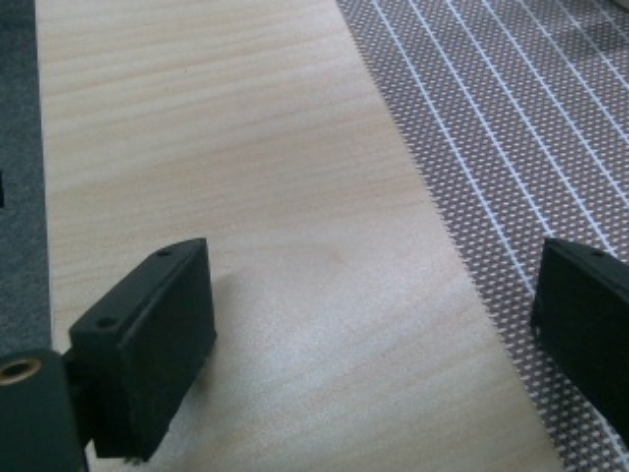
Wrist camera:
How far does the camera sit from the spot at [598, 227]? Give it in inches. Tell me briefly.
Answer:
Roughly 4.4 inches.
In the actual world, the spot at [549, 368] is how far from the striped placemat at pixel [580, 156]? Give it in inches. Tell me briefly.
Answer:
Looks like 2.5 inches.
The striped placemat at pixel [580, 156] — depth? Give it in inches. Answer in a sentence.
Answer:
The depth is 4.7 inches.
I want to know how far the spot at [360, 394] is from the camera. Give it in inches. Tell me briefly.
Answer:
3.8 inches from the camera.
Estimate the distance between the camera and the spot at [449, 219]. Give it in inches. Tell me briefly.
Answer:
Somewhere near 4.5 inches.
